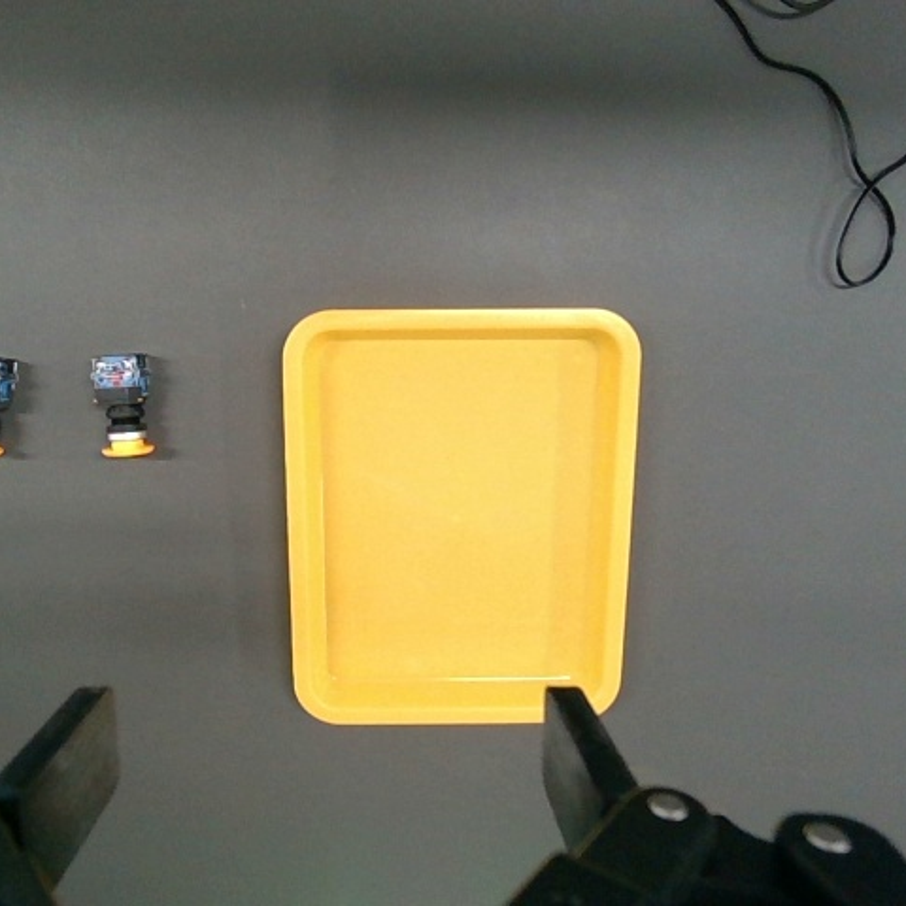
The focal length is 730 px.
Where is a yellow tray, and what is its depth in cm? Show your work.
Location: (461, 442)
Edges: (461, 312), (461, 721)
Apparent size = 721 - 312 = 409 px
Actual size: about 33.1 cm
Distance = focal length * actual size / apparent size = 730 * 33.1 / 409 = 59.1 cm
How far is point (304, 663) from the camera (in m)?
0.597
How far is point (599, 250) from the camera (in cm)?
55.2
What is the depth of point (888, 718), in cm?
62.1
